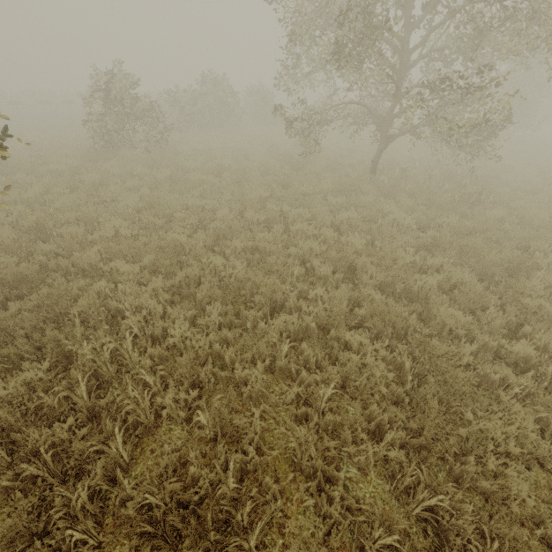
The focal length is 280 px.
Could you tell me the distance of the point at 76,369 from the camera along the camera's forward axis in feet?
13.0

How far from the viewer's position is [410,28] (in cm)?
888

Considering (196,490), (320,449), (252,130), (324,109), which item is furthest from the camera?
(252,130)

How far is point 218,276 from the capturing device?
19.8 feet

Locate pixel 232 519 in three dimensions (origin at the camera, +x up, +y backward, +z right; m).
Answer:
(-2.28, -2.62, -0.41)

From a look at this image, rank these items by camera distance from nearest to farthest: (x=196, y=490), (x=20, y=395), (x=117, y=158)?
(x=196, y=490), (x=20, y=395), (x=117, y=158)

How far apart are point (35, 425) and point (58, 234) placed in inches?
224

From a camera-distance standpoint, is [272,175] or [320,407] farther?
[272,175]

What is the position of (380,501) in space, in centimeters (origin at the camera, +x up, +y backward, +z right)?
(-231, -288, 107)

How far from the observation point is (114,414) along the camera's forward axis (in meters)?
3.58

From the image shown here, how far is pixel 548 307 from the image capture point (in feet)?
16.1

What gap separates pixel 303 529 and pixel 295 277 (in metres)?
4.23

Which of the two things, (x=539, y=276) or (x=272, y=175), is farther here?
(x=272, y=175)

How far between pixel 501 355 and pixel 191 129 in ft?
68.2

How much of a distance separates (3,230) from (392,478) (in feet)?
28.8

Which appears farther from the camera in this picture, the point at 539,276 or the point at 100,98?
the point at 100,98

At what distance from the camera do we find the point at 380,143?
10751 millimetres

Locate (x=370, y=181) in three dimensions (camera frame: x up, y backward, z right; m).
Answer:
(3.79, -11.28, 3.79)

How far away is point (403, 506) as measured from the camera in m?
2.95

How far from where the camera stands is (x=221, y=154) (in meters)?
15.0
